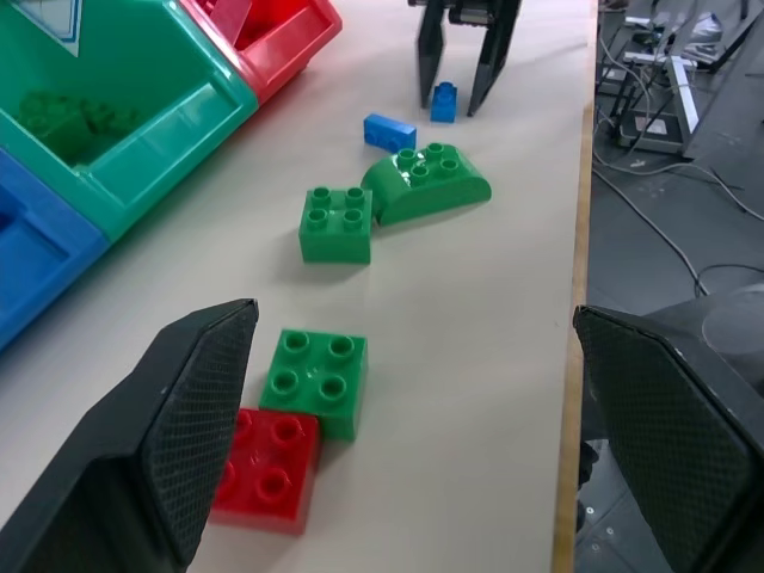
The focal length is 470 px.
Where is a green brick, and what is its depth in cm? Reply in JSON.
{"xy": [316, 375], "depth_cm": 16.1}
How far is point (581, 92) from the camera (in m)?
0.329
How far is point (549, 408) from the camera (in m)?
0.172
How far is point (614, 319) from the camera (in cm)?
9.1
